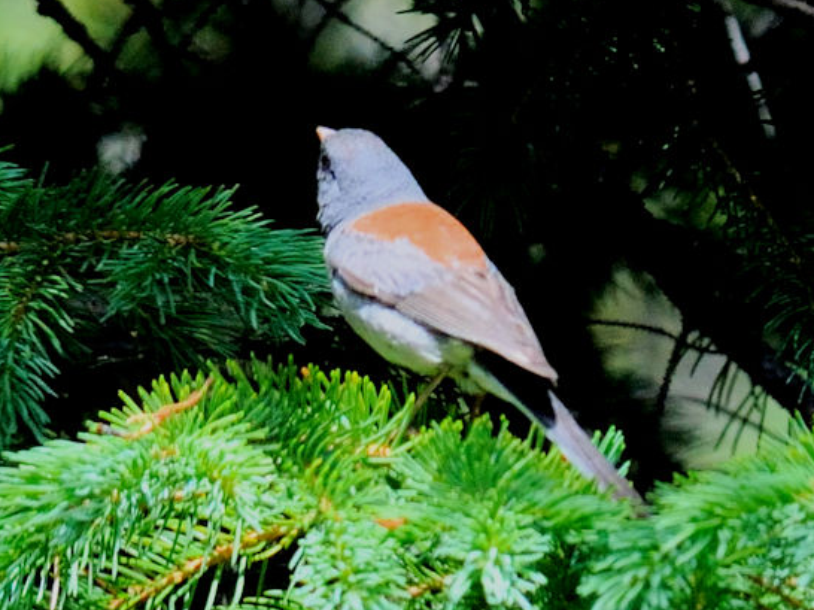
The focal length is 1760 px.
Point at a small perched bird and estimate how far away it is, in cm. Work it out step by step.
Position in the image: (436, 291)
Endpoints: (316, 130), (638, 500)
Span in the image = √((638 - 316)² + (500 - 130)²) = 490 px
Real span ≈ 14.5 cm
Depth = focal length · real span / span in the image = 1760 · 14.5 / 490 = 52.1 cm
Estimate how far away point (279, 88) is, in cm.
71.2
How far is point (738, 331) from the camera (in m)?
0.603
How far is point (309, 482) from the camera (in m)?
0.399
